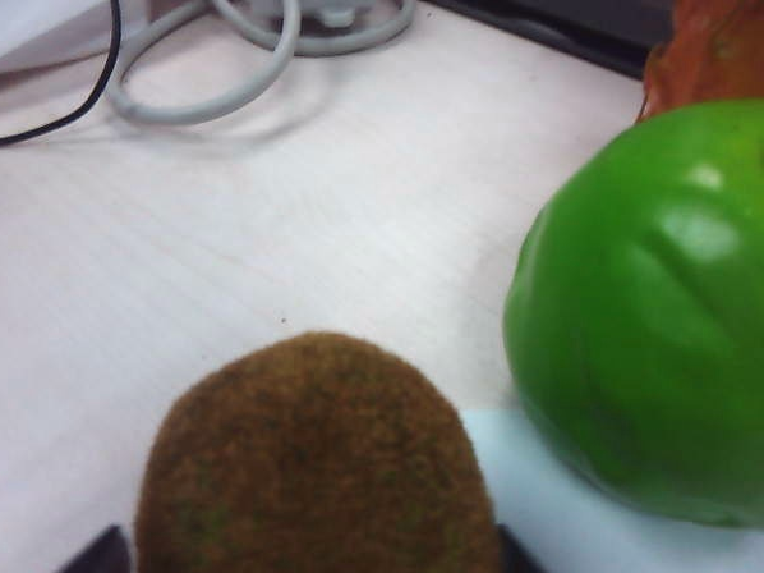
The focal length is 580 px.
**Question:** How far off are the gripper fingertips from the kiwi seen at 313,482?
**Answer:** 1.9 cm

